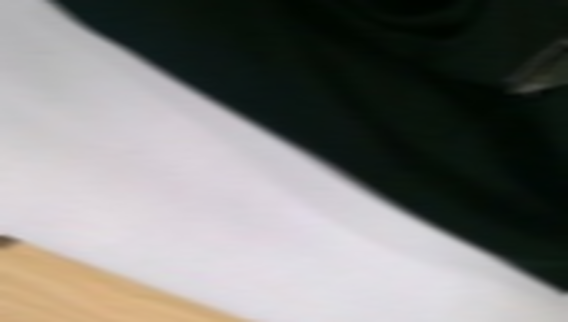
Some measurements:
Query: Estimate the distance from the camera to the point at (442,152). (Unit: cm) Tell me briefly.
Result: Looks like 26.9cm.
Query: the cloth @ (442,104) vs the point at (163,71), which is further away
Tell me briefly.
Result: That would be the cloth @ (442,104).
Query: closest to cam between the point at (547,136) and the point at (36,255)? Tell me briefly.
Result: It's the point at (547,136).
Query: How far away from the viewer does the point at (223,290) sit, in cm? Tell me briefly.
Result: Close to 29.7cm.
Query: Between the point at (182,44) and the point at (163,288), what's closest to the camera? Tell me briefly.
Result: It looks like the point at (182,44) is nearer.
